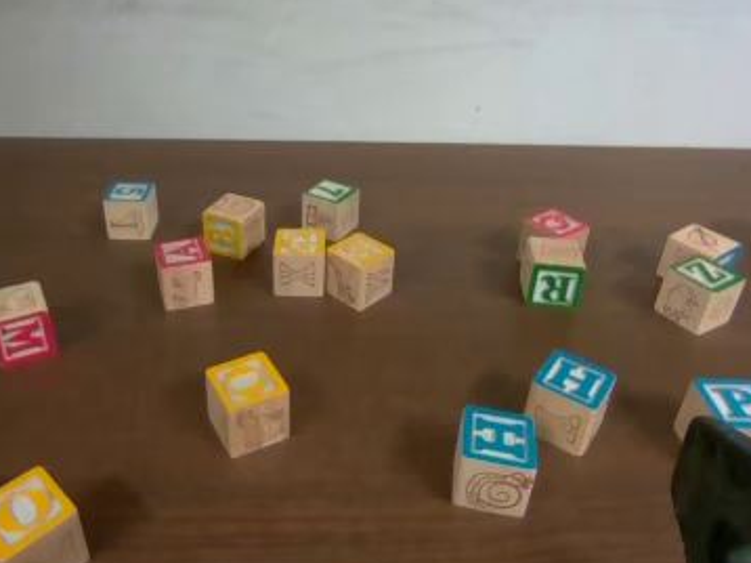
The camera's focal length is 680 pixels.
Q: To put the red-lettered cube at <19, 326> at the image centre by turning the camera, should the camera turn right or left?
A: left
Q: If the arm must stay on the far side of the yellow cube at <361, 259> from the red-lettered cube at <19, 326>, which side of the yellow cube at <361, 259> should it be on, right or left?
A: right
